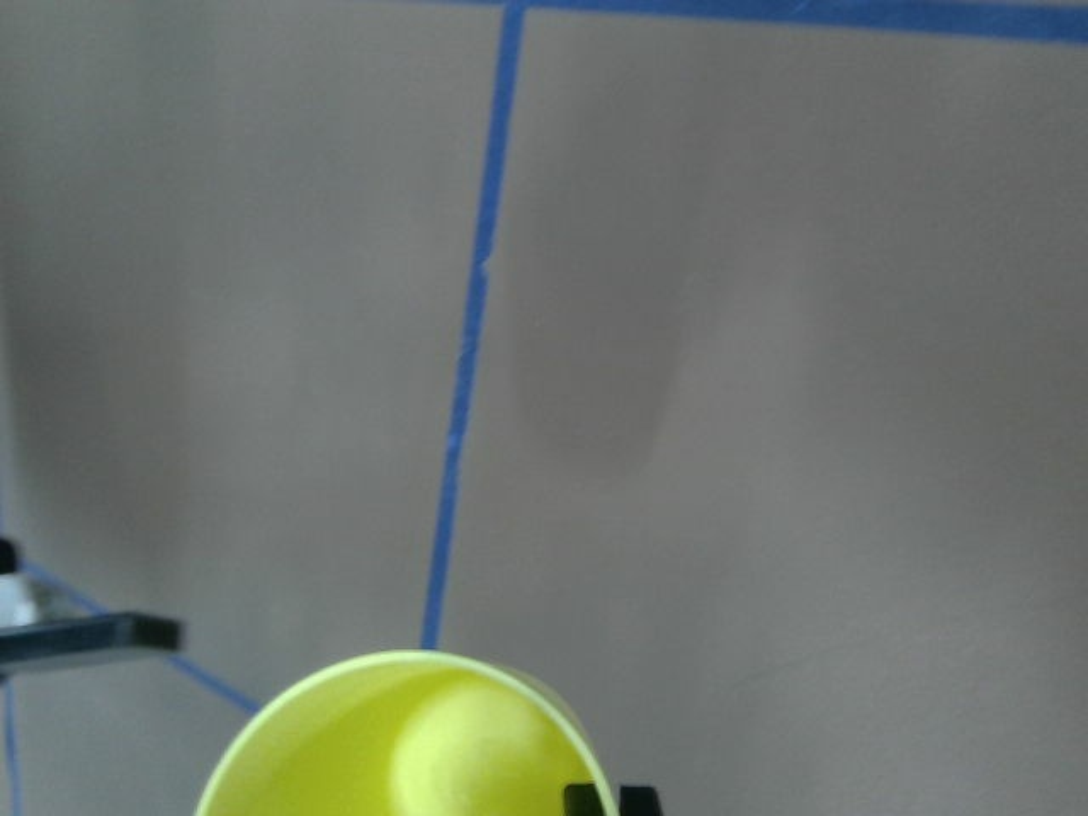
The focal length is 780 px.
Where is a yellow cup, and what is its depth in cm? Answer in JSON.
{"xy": [391, 731], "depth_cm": 20.4}
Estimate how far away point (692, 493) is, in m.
0.31
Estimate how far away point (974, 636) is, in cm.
27.1
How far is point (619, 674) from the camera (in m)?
0.34
